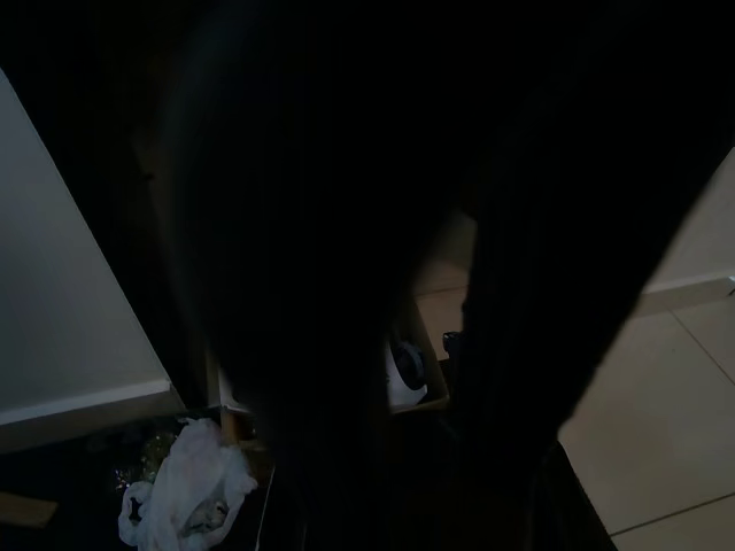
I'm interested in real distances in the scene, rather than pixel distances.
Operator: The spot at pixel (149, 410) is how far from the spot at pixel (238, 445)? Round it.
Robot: 10 inches
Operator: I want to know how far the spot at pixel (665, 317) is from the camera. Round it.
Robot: Close to 37 inches.
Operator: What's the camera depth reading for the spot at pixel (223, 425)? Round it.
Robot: That's 24 inches.
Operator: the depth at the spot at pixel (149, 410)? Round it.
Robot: Around 30 inches.
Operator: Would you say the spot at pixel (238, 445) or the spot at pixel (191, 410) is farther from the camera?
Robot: The spot at pixel (191, 410) is further away.
